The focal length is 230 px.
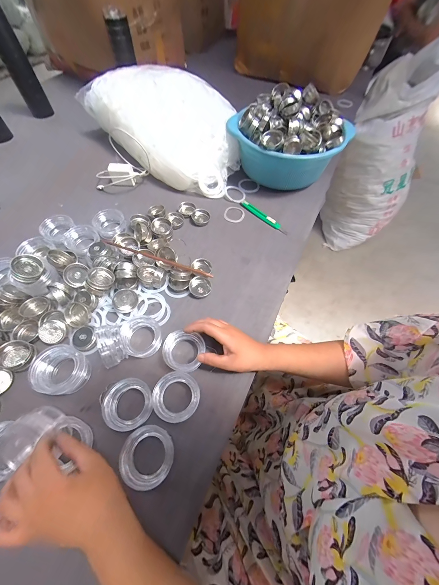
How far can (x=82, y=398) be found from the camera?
1.187ft

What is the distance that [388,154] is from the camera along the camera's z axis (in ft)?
3.415

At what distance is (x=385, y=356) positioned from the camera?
0.325 m

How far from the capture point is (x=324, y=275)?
1.306m

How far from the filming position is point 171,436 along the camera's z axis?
1.078 feet

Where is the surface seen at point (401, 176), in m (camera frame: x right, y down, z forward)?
(0.933, -0.594, 1.181)

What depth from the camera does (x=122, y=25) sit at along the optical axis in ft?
2.316

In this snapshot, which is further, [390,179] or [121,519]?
[390,179]

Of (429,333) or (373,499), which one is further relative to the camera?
(429,333)

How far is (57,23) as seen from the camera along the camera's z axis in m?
0.752

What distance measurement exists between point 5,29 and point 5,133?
25.4cm

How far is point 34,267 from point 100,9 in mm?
839

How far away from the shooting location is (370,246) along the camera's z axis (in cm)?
144.2

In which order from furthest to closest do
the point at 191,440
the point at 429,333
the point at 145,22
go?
1. the point at 145,22
2. the point at 191,440
3. the point at 429,333

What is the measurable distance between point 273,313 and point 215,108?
1.819ft

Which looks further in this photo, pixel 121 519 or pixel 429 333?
pixel 429 333

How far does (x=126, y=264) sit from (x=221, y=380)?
0.278 metres

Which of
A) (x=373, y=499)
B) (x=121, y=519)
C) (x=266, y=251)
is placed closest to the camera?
(x=373, y=499)

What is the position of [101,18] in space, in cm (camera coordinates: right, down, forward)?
(-35.8, -83.0, 69.7)

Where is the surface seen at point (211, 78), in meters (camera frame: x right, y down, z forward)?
(-0.040, -1.070, 1.147)

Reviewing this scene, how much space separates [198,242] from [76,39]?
88.3 centimetres

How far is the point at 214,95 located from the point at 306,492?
83.6 centimetres

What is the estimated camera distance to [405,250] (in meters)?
1.474
